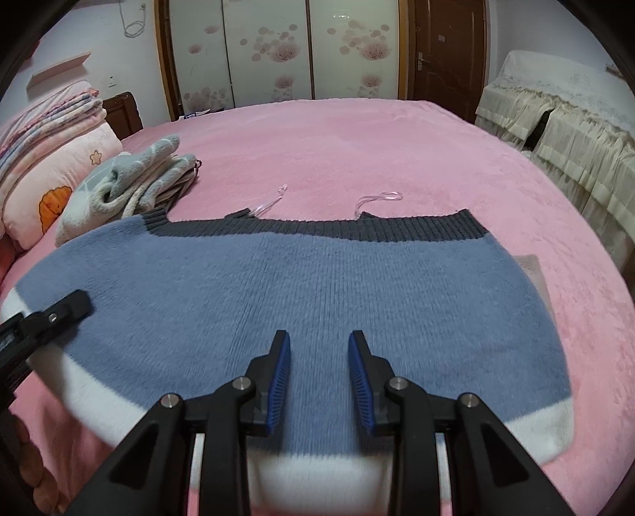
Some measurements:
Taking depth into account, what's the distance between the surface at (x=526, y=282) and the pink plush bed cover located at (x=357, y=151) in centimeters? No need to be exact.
37 centimeters
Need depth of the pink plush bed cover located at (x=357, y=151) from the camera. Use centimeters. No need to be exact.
42 centimeters
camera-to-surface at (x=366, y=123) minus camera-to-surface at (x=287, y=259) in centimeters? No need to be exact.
41 centimeters
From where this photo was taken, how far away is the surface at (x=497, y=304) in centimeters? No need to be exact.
15 centimeters
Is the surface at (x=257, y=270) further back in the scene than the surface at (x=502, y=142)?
nope
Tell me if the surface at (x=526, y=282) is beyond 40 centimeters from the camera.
nope
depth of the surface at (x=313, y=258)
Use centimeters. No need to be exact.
19 centimeters
